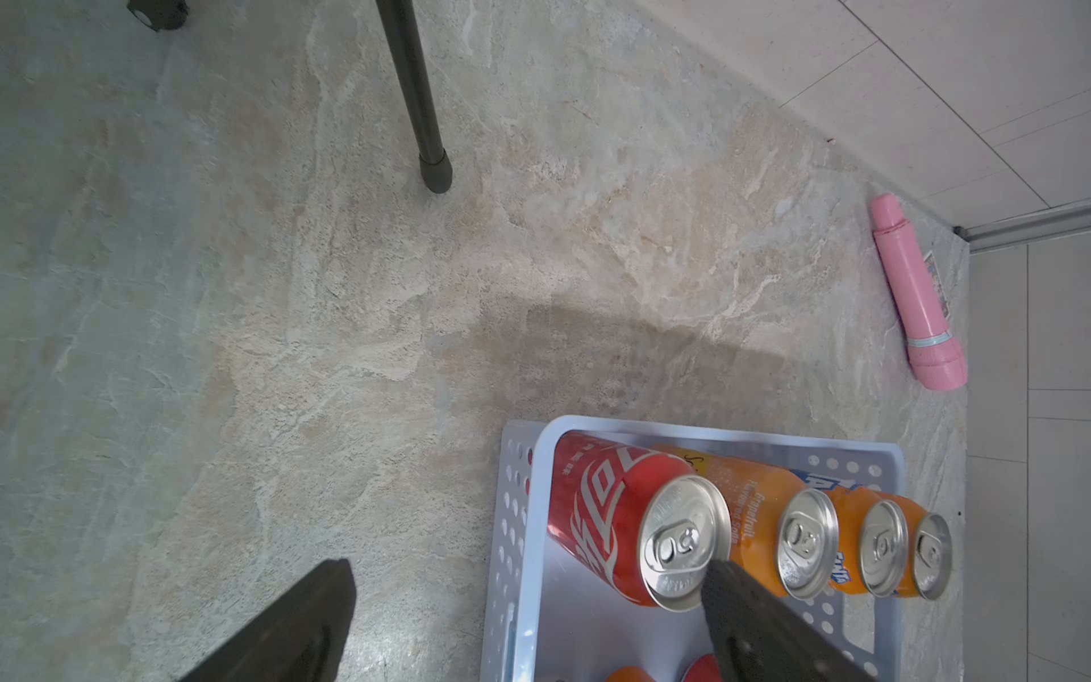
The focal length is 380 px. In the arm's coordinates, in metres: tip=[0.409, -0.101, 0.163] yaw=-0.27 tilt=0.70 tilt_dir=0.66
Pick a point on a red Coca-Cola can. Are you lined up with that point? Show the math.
Red Coca-Cola can: pixel (638, 517)
Going straight down, the gripper lands at: (420, 466)
Offset right in the image ≈ 0.065 m
Offset up in the image ≈ -0.006 m
Image right, in the arm's axes = (cos(yaw), sin(yaw)) = (cos(-0.27), sin(-0.27)) = (0.964, -0.267)
Image up, in the arm's axes = (-sin(yaw), cos(yaw)) = (0.267, 0.964)
Move = offset right × image right + offset up × image up = 0.065 × (0.964, -0.267) + (-0.006) × (0.267, 0.964) = (0.061, -0.023) m
Target = tip + move = (0.409, -0.101) + (0.061, -0.023) = (0.470, -0.124) m
Length of the move = √(0.061² + (-0.023)²) = 0.065 m
Lined up (within 0.02 m)? 0.065 ≥ 0.02, so no
